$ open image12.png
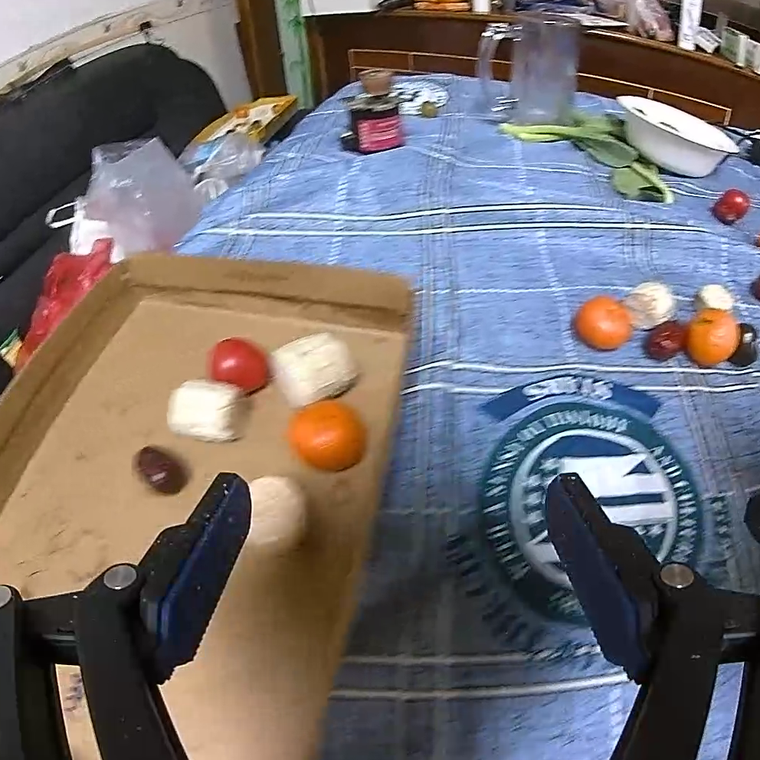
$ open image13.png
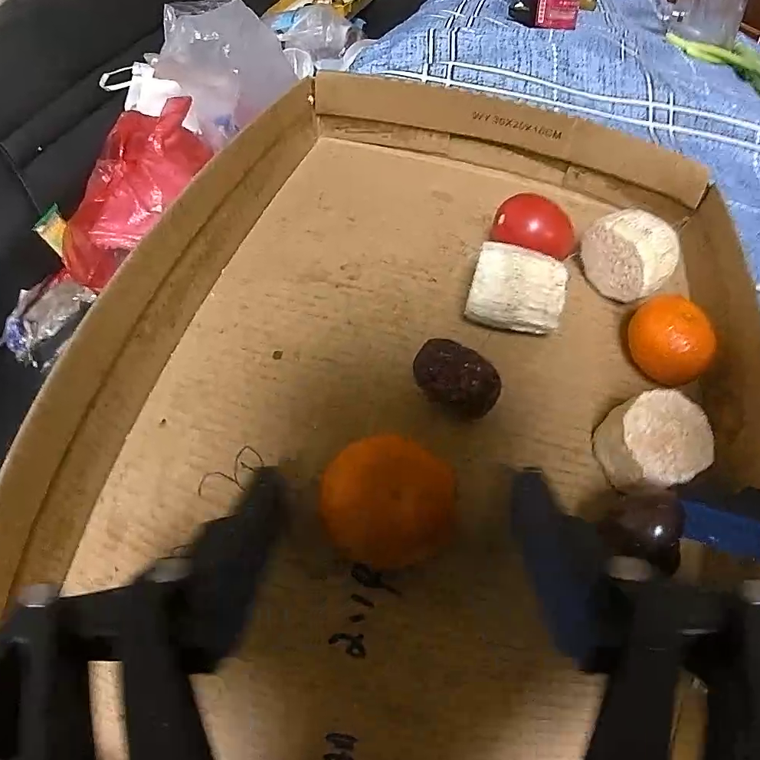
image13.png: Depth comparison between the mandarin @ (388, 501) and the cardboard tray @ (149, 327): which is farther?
the cardboard tray
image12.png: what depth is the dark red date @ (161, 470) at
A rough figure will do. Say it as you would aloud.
nineteen centimetres
